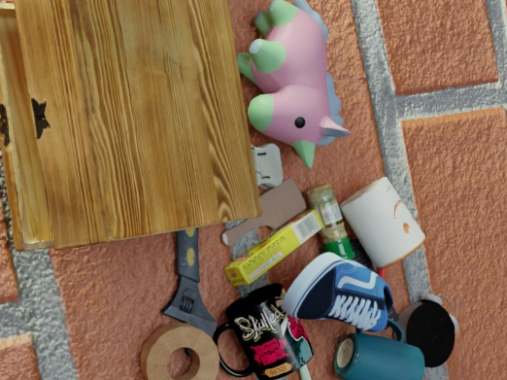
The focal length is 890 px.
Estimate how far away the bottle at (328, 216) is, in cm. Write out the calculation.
Edges: (321, 185), (345, 258)
Actual size across the line of sight ≈ 10.8 cm
Apparent size = √((345 - 321)² + (258 - 185)²) = 77 px
Distance = focal length × actual size / apparent size = 890 × 10.8 / 77 = 124.8 cm
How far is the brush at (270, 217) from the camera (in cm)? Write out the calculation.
Edges: (222, 242), (300, 191)
Actual size across the line of sight ≈ 12.5 cm
Apparent size = √((300 - 222)² + (242 - 191)²) = 93 px
Distance = focal length × actual size / apparent size = 890 × 12.5 / 93 = 119.6 cm
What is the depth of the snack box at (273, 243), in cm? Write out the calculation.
Edges: (229, 281), (319, 217)
Actual size across the line of sight ≈ 14.7 cm
Apparent size = √((319 - 229)² + (281 - 217)²) = 110 px
Distance = focal length × actual size / apparent size = 890 × 14.7 / 110 = 118.9 cm
